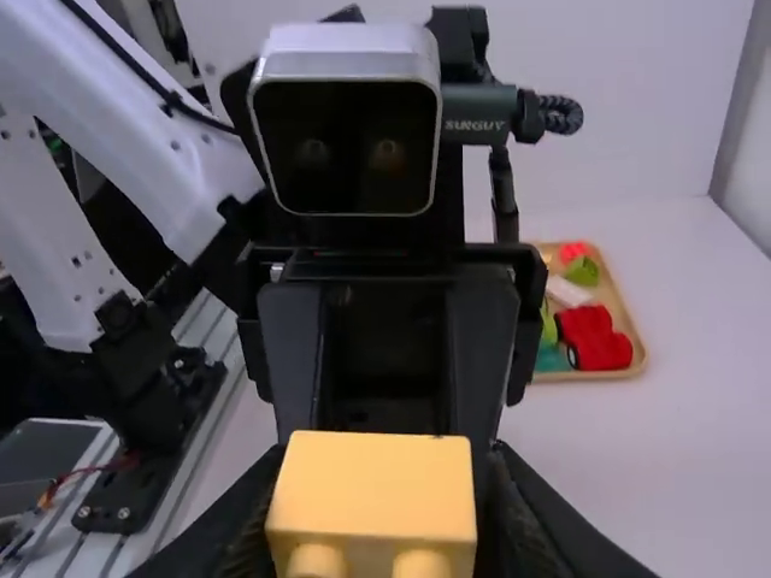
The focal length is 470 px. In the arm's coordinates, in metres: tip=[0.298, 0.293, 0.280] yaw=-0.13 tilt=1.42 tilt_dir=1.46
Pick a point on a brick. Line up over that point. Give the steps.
Brick: at (371, 488)
Spot straight below the gripper: below the image
Error right in the image ≈ -0.001 m
Error up in the image ≈ -0.014 m, ignoring height (the point only appears above the landing spot because of the viewpoint)
Image right, in the arm's axes = (cos(yaw), sin(yaw)) = (cos(-0.13), sin(-0.13)) = (0.992, -0.130)
Image up, in the arm's axes = (-sin(yaw), cos(yaw)) = (0.130, 0.992)
Move = error right * image right + error up * image up = -0.001 * (0.992, -0.130) + (-0.014) * (0.130, 0.992) = (-0.003, -0.014) m
New position = tip + move = (0.298, 0.293) + (-0.003, -0.014) = (0.295, 0.279) m
Distance to move = sqrt((-0.003)^2 + (-0.014)^2) = 0.014 m
Lined up before the move (within 0.02 m)? 0.014 < 0.02, so yes
